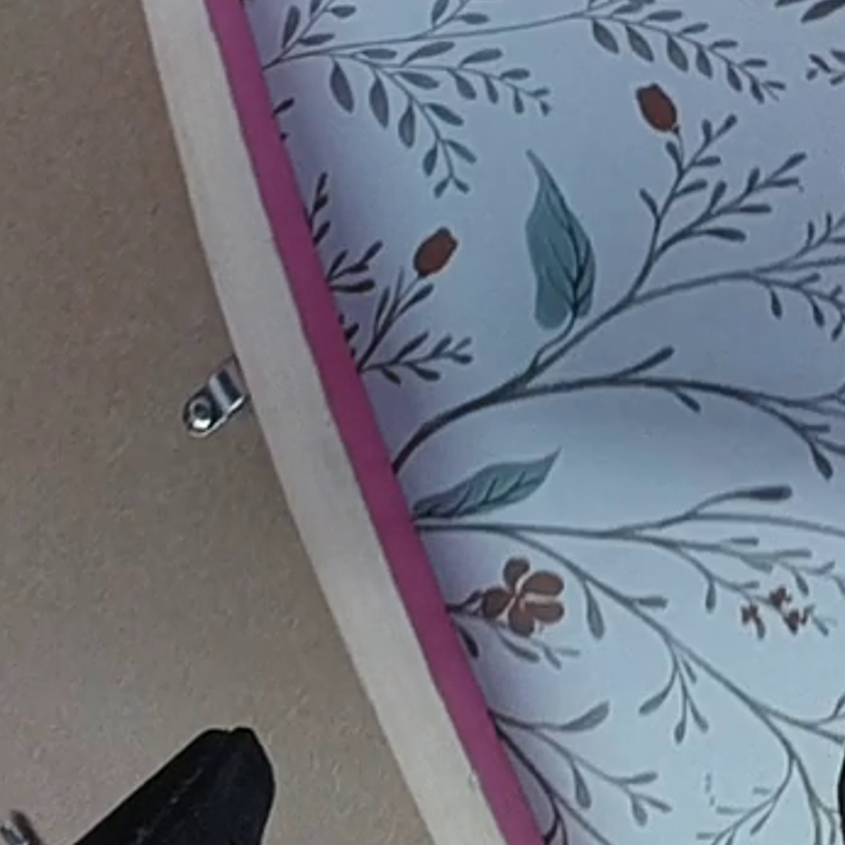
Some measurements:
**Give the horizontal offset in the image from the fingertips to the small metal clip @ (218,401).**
Maybe 6.2 cm to the left.

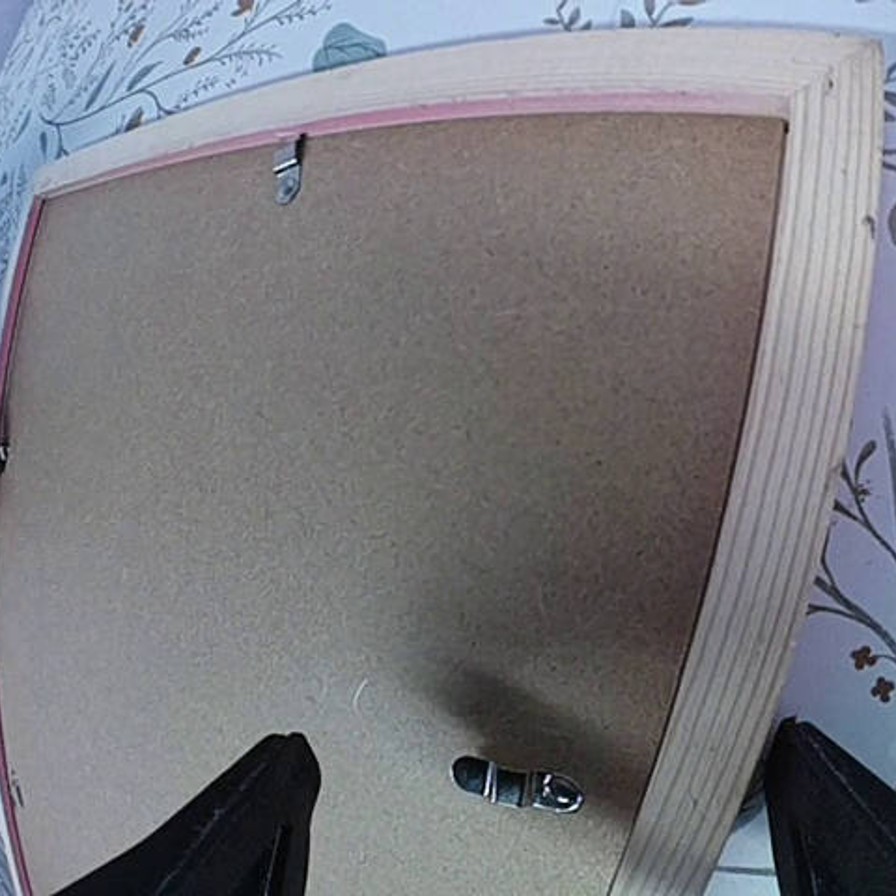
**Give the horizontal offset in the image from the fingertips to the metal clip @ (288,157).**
Maybe 6.2 cm to the left.

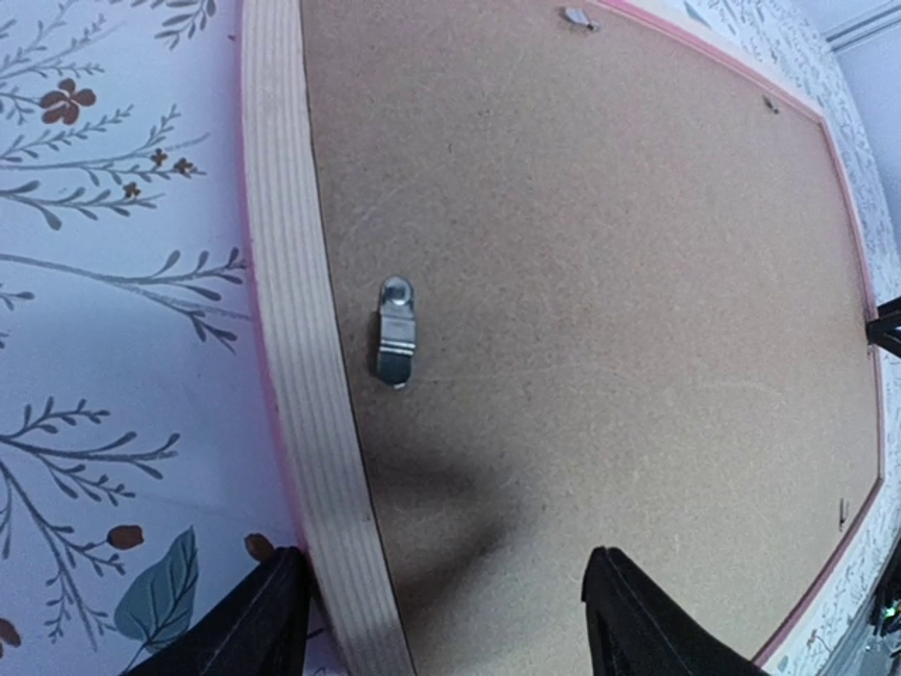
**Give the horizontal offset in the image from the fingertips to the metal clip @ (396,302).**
Maybe 1.2 cm to the left.

